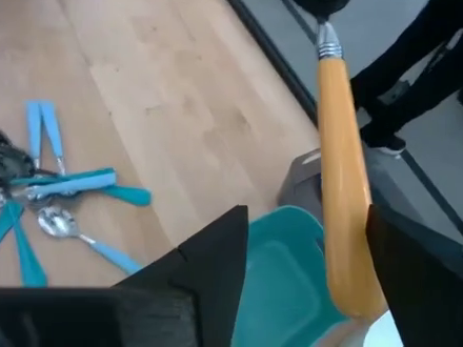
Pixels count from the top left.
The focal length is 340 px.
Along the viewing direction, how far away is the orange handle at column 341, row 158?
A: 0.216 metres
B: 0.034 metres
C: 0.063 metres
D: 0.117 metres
D
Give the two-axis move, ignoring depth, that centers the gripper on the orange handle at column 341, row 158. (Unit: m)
Right: 0.012 metres, up: 0.015 metres
